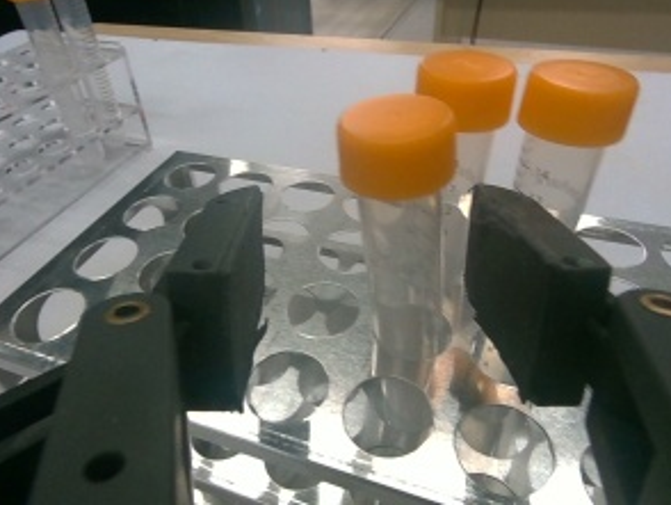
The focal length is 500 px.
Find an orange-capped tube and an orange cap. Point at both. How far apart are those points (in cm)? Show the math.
Orange-capped tube: pixel (580, 94), depth ≈ 9.2 cm
Orange cap: pixel (395, 129), depth ≈ 8.2 cm
Difference in the image plane ≈ 3.7 cm
Depth difference = 9.2 − 8.2 = 1.0 cm
Total distance = √(difference in the image plane² + depth difference²) = √(3.7² + 1.0²) = 3.8 cm
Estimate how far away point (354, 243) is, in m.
0.150
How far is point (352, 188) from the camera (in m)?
0.088
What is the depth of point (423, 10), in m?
3.073
